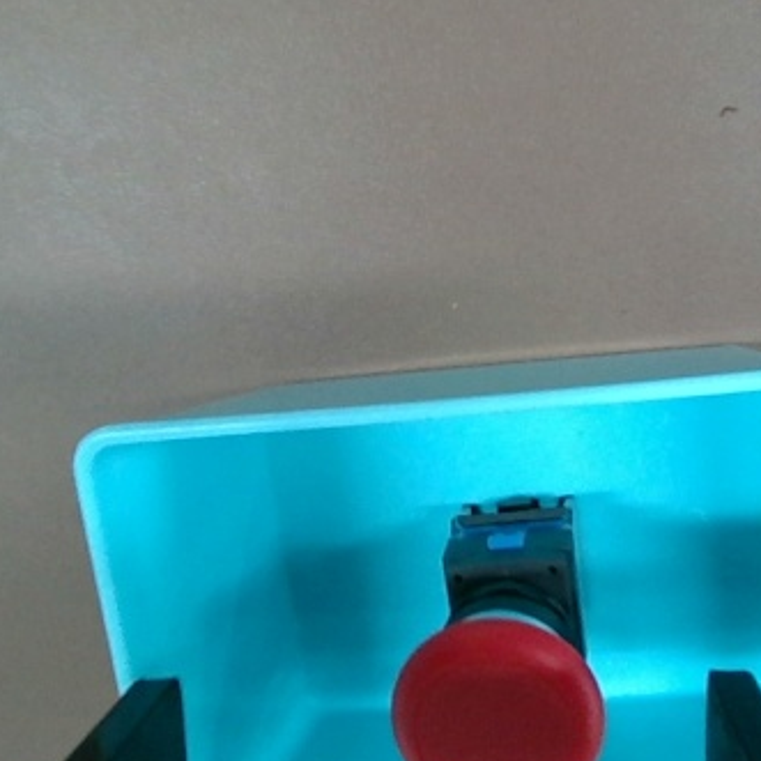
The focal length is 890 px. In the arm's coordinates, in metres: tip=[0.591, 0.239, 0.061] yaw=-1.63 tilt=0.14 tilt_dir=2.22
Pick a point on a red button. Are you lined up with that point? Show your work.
Red button: pixel (500, 720)
Spot straight below the gripper: (450, 696)
Gap right in the picture ≈ 0.011 m
Gap up in the picture ≈ 0.002 m
Picture right, in the arm's axes = (cos(yaw), sin(yaw)) = (cos(-1.63), sin(-1.63)) = (-0.059, -0.998)
Picture up, in the arm's axes = (-sin(yaw), cos(yaw)) = (0.998, -0.059)
Move = gap right × picture right + gap up × picture up = 0.011 × (-0.059, -0.998) + 0.002 × (0.998, -0.059) = (0.001, -0.011) m
Target = tip + move = (0.591, 0.239) + (0.001, -0.011) = (0.592, 0.228) m
Distance to move = √(0.001² + (-0.011)²) = 0.011 m
Lined up (within 0.02 m)? 0.011 < 0.02, so yes
